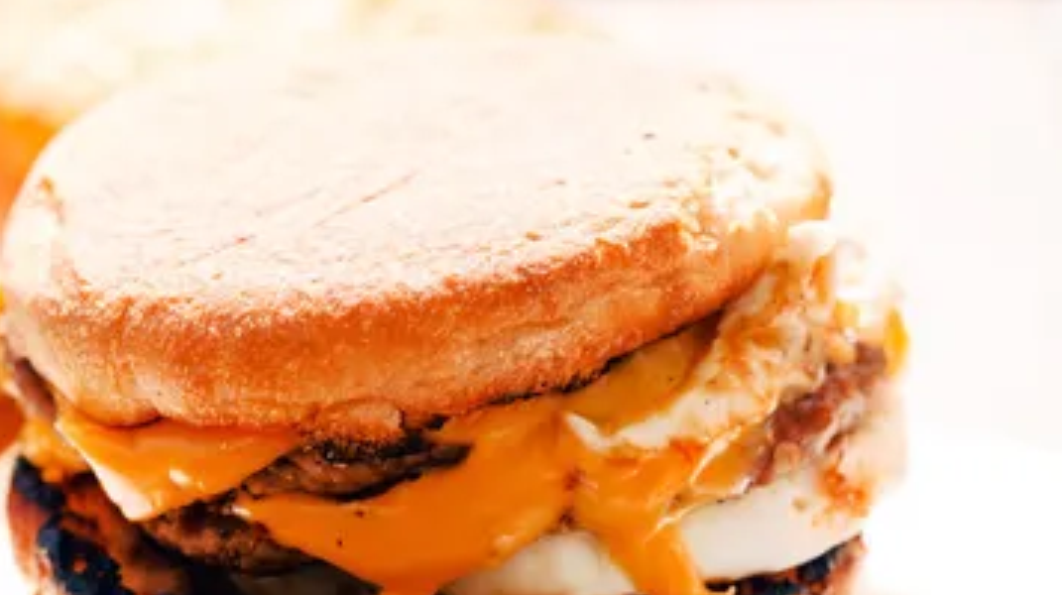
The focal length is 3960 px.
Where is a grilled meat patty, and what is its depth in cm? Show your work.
Pixel: (429, 453)
Edges: (37, 417), (864, 412)
Span in the image = sqrt((864 - 37)^2 + (417 - 412)^2) = 827 px
Actual span: about 9.1 cm
Depth = focal length * actual span / span in the image = 3960 * 9.1 / 827 = 43.6 cm
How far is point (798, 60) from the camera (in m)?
0.64
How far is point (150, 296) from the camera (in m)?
0.43
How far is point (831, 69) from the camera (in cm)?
63.7
